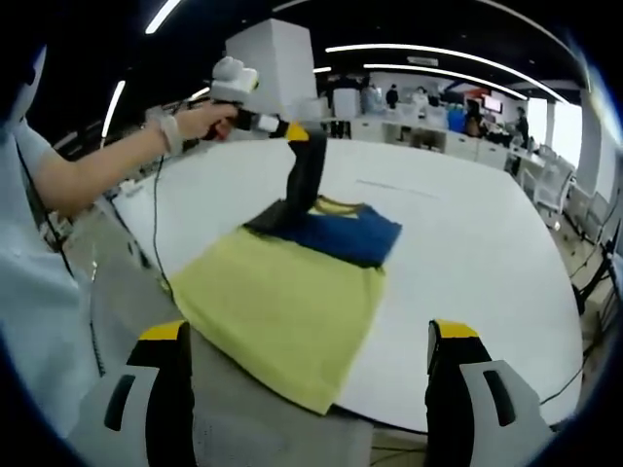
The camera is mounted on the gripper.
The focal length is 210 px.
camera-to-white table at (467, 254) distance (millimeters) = 328
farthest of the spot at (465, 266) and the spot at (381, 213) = spot at (381, 213)
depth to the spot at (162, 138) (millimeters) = 229
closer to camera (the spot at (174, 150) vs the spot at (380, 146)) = spot at (174, 150)
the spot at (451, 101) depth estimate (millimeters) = 3821
